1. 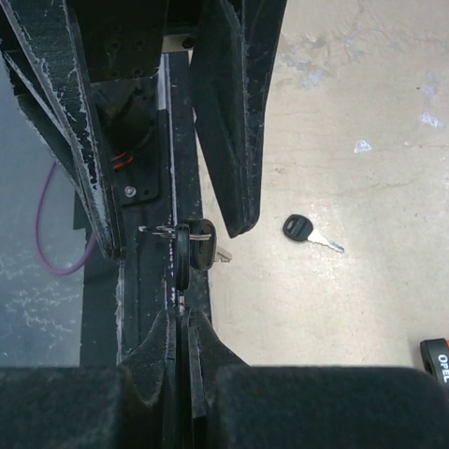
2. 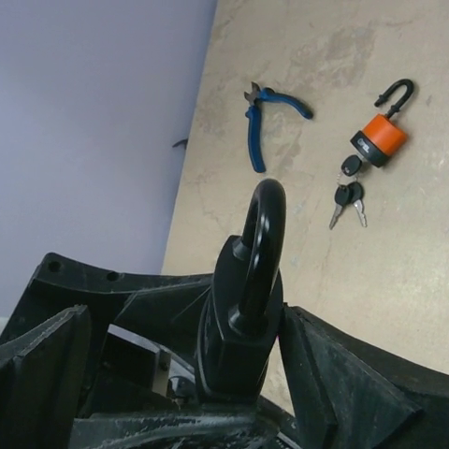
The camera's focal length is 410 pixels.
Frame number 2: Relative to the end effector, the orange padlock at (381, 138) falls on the right.
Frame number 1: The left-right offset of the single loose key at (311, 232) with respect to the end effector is 12 centimeters to the right.
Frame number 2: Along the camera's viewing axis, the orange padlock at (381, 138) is 42 centimeters out.
